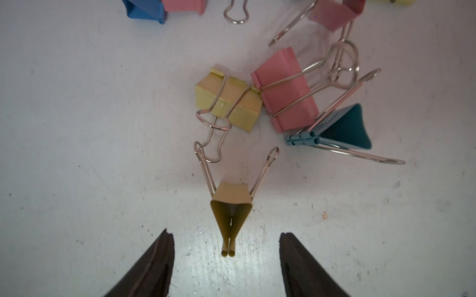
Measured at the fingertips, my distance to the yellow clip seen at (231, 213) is 0.6 in.
